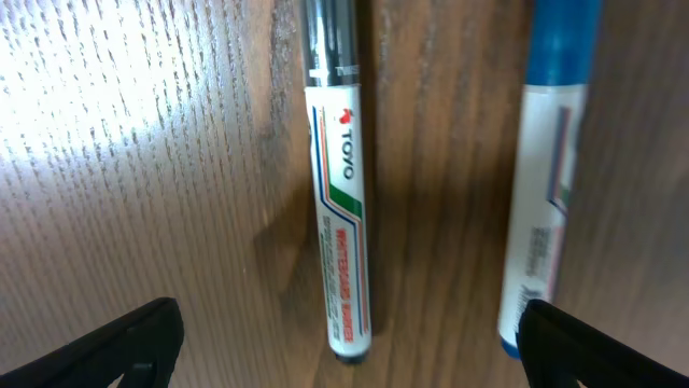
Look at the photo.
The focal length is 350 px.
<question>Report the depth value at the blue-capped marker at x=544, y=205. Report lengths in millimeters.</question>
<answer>It's 105 mm away.</answer>
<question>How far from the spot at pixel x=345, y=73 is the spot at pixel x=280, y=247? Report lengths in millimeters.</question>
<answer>About 66 mm.</answer>
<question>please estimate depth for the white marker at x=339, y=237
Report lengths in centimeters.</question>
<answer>Close to 10.8 cm.</answer>
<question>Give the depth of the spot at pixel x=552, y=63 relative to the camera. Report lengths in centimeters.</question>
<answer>The camera is 9.2 cm from the spot at pixel x=552, y=63.</answer>
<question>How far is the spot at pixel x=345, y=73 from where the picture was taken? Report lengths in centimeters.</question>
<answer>That's 9.0 cm.</answer>
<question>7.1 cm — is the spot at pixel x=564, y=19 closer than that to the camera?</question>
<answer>no</answer>
